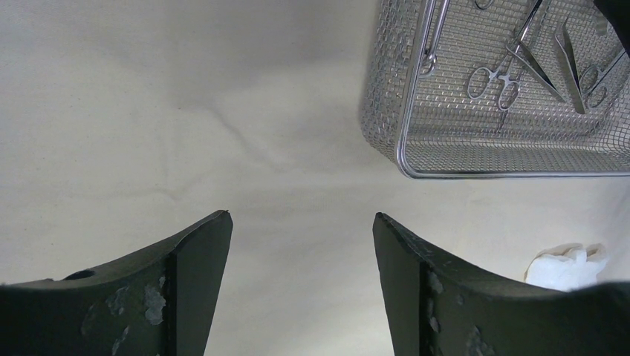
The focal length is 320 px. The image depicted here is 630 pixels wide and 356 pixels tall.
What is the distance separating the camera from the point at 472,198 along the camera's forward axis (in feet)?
1.154

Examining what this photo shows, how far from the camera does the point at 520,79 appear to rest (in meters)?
0.300

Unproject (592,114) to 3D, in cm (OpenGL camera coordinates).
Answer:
(31.1, 7.3, -35.4)

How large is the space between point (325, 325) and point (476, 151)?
0.800ft

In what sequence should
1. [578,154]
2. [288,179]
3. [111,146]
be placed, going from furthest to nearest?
[578,154], [288,179], [111,146]

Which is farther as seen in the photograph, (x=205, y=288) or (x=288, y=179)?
(x=288, y=179)

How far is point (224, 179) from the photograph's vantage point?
24.7cm

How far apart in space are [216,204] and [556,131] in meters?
0.363

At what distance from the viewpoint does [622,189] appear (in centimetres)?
44.7

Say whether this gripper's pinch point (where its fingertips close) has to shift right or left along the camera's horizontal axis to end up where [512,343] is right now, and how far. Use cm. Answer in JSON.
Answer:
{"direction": "right", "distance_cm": 3.8}

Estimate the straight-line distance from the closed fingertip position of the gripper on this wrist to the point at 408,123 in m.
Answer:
0.098

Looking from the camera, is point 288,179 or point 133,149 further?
point 288,179

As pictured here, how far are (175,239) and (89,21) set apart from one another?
0.157 metres

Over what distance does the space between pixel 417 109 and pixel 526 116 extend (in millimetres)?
135

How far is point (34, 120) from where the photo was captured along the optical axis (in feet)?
0.627

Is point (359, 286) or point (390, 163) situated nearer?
point (390, 163)

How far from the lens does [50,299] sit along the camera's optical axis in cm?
4.8

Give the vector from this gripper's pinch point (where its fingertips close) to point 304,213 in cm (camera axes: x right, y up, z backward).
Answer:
(-0.3, -1.2, -13.6)

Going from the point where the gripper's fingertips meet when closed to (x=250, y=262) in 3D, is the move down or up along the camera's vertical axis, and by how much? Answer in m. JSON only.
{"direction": "down", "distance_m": 0.057}

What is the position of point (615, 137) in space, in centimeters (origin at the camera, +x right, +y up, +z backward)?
(35.7, 5.0, -37.6)

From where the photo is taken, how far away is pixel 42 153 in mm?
200

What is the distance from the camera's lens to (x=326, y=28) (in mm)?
225

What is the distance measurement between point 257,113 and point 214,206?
0.082 metres

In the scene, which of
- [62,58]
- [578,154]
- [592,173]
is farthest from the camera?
[578,154]

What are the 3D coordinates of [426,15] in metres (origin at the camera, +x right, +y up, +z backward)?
(0.061, 0.090, -0.174)

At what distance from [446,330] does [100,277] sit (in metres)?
0.077

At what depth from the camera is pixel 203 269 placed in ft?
0.367
